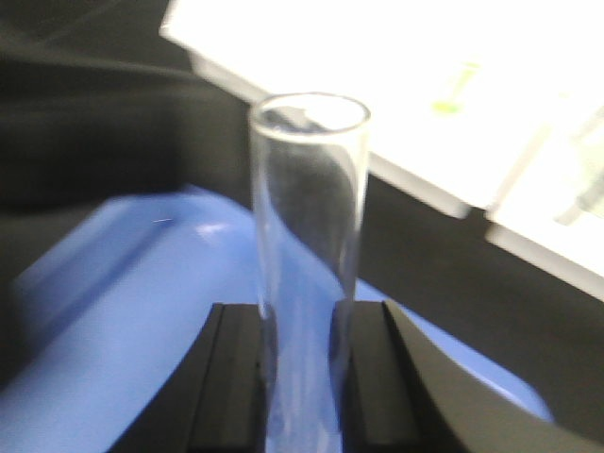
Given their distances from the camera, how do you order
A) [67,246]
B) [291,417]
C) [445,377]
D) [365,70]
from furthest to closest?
[365,70] > [67,246] > [291,417] > [445,377]

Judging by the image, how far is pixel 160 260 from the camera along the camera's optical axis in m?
0.358

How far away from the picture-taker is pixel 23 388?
0.989 ft

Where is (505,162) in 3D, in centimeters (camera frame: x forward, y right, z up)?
(32.5, 14.1, 3.4)

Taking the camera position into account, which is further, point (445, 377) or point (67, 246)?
point (67, 246)

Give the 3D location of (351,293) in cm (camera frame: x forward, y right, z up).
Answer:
(9.9, 1.1, -1.7)

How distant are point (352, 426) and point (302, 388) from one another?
0.022 metres

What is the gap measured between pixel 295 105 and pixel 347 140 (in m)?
0.017

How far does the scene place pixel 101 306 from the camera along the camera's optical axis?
0.338 m

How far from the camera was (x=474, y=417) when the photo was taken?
2.51 inches

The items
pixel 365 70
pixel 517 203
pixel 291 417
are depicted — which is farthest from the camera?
pixel 365 70

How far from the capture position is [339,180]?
9.1 centimetres

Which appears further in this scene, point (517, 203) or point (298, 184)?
point (517, 203)

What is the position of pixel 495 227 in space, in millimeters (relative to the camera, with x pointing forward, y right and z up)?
(372, 154, -12)

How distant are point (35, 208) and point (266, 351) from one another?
76 mm

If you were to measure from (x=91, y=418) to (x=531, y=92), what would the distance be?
38.9cm

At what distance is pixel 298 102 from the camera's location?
101mm

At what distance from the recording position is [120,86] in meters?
0.127

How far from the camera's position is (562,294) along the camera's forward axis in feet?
1.212

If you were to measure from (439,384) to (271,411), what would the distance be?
0.040 m

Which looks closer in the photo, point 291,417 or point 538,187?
point 291,417

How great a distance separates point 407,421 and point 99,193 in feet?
0.327

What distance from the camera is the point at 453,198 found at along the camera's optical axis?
13.22 inches
